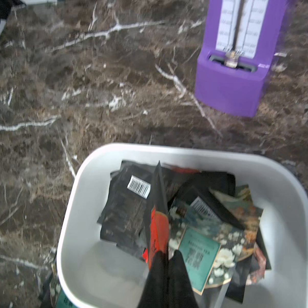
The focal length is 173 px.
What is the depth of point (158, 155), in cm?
20.1
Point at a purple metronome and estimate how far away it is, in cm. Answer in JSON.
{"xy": [233, 79], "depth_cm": 19.8}
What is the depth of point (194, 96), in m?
0.271
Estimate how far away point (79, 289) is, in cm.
18.4
